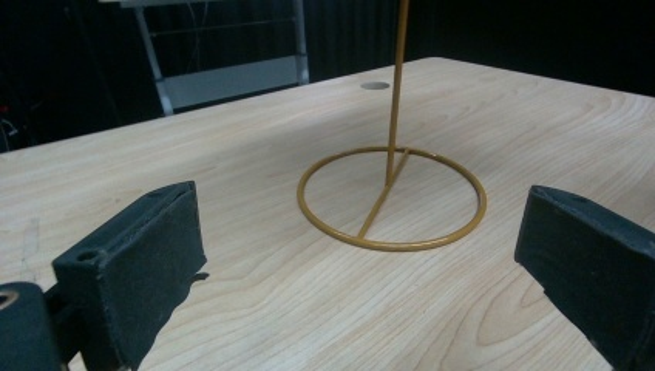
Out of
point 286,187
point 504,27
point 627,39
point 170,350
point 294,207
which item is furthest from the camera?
point 504,27

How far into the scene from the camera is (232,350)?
175 millimetres

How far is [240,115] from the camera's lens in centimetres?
47.9

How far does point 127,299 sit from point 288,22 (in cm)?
224.6

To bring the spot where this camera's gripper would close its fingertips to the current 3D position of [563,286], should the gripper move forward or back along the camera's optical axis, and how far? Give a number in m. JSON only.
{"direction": "back", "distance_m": 0.037}

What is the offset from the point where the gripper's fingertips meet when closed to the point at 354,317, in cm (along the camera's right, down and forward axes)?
(0.6, 6.7, 7.5)

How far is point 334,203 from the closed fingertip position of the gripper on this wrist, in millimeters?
171

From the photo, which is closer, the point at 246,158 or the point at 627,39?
the point at 246,158

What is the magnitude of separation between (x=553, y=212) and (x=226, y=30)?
2062mm

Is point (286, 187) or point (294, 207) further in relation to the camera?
point (286, 187)

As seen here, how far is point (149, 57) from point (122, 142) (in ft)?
4.161

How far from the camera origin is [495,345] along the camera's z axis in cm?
17.1

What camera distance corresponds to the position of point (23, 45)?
4.542ft

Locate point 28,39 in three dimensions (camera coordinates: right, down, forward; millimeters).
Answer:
(-1217, -596, 1357)

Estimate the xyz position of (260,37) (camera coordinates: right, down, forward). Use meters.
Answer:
(-0.400, -0.880, 1.985)

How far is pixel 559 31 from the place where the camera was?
1277 millimetres

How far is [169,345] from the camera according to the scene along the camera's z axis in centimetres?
17.9

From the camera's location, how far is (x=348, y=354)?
17.1 centimetres

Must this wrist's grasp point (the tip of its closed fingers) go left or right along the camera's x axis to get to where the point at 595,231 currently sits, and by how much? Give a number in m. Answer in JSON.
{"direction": "right", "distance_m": 0.045}

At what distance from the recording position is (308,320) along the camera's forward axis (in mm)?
189

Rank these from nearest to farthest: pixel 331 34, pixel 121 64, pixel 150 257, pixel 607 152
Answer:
pixel 150 257
pixel 607 152
pixel 121 64
pixel 331 34

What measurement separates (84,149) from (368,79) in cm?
44.7

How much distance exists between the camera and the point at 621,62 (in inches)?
45.80

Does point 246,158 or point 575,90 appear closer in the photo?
point 246,158

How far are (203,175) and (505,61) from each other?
1.561 metres

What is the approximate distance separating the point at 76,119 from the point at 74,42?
39.6 centimetres

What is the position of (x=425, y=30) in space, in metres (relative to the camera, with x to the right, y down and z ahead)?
(0.437, -0.696, 1.492)
